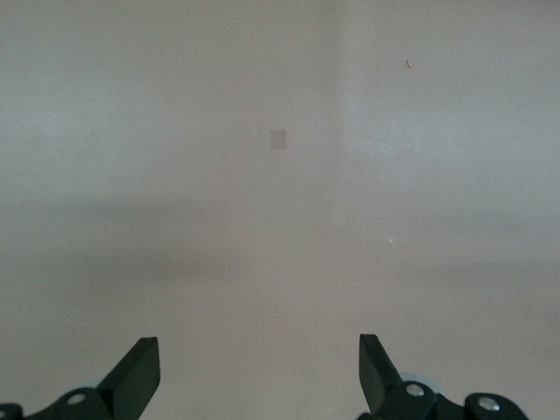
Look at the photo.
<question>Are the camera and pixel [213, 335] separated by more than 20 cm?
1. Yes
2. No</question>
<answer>1. Yes</answer>
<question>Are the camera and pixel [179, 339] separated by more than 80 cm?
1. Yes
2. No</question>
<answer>2. No</answer>
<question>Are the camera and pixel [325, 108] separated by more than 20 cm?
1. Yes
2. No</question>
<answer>1. Yes</answer>
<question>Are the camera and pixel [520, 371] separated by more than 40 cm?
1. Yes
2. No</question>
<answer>1. Yes</answer>
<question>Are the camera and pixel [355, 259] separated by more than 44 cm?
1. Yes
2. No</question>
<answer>1. Yes</answer>
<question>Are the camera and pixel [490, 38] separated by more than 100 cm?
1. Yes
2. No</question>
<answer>2. No</answer>
